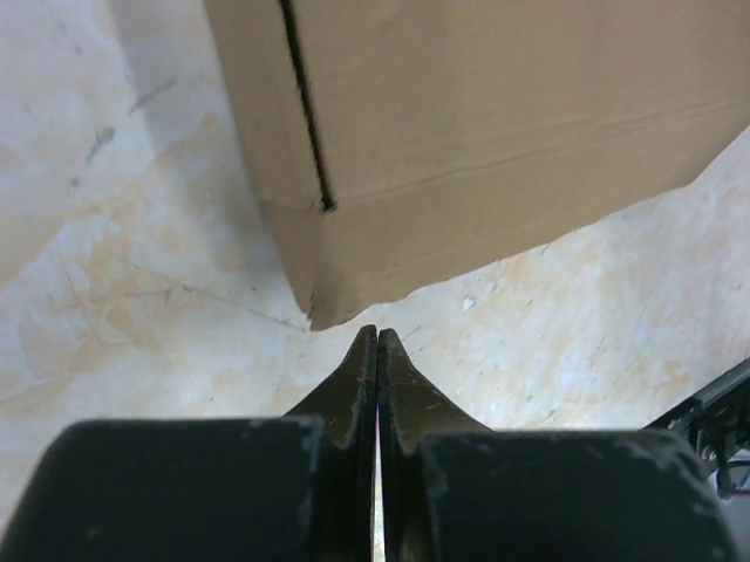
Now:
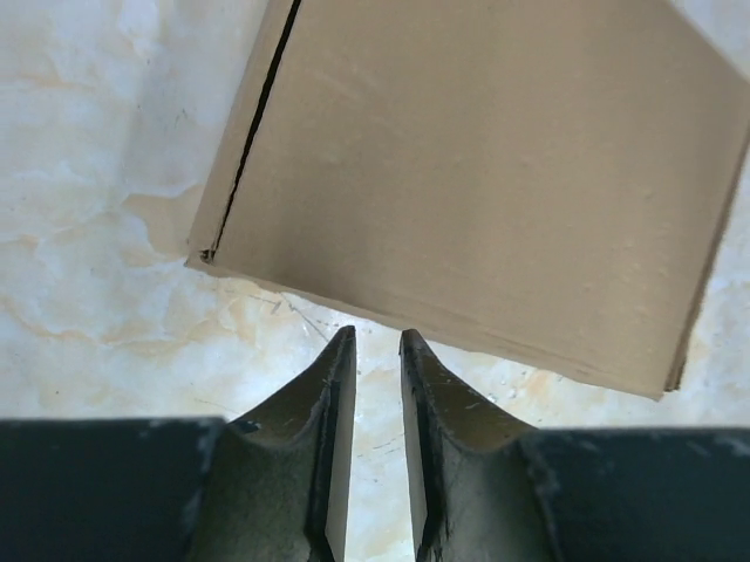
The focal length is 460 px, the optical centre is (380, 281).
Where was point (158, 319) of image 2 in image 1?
[20, 364]
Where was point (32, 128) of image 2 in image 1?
out of view
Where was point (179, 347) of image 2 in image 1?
[66, 384]
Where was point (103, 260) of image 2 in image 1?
out of view
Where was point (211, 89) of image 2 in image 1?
out of view
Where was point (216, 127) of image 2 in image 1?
out of view
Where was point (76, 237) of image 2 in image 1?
out of view
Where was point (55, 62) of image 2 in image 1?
out of view
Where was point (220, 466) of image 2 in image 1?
on the gripper
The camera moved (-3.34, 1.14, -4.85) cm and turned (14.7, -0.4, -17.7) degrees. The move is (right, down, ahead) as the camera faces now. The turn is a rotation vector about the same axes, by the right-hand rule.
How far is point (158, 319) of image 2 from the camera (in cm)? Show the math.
Same point in image 1: (20, 364)
Lens distortion: small
Corrected for the turn = (20, 364) rotated by (-14.7, 0.4, 17.7) degrees = (-19, 368)
Shift in x = -19 - 158 = -177 px
Pixels from centre = -19 - 380 = -399 px
Depth = (focal length * move right - pixels from centre * move ahead) / shift = (460 * (-3.34) - (-399) * (-4.85)) / (-177) = (-1536.4 - 1935.15) / (-177) = -3471.55 / (-177) = 19.6 cm
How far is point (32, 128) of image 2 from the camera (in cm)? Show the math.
Same point in image 1: out of view, so can't triangulate
Depth by eye ≈ 16.5 cm
